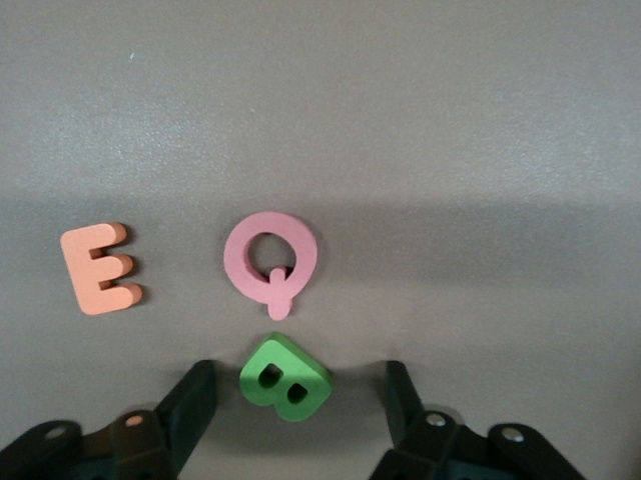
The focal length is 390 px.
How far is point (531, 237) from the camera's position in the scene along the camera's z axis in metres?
0.144

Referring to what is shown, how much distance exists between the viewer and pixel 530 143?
0.459ft

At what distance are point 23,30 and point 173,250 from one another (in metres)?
0.092

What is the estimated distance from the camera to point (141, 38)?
13.6cm

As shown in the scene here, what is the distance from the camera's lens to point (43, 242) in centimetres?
14.5

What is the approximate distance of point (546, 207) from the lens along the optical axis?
0.469 ft

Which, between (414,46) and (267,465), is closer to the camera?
(414,46)

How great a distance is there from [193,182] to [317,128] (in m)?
0.049

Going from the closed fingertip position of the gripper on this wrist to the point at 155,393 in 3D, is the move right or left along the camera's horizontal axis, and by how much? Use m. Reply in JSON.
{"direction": "left", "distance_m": 0.056}

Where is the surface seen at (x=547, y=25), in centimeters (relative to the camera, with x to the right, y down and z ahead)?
(7.8, -7.7, 13.5)

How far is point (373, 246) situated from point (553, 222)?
0.068m

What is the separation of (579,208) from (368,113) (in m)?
0.086

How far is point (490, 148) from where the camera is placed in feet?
0.460

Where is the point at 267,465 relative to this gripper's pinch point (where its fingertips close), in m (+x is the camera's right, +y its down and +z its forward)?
(-0.012, 0.028, -0.008)

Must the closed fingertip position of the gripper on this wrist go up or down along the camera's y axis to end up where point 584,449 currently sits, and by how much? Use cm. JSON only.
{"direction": "down", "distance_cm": 2.1}

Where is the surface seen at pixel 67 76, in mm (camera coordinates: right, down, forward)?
(-91, -60, 137)

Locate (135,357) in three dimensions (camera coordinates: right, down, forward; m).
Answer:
(-0.073, 0.044, 0.150)

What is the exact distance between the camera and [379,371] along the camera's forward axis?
0.496 ft

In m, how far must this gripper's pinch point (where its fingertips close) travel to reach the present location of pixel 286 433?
0.017

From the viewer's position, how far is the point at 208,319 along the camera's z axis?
0.487 feet

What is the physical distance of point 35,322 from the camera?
0.149m

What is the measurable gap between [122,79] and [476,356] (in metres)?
0.167

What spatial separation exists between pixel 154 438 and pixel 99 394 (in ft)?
0.231
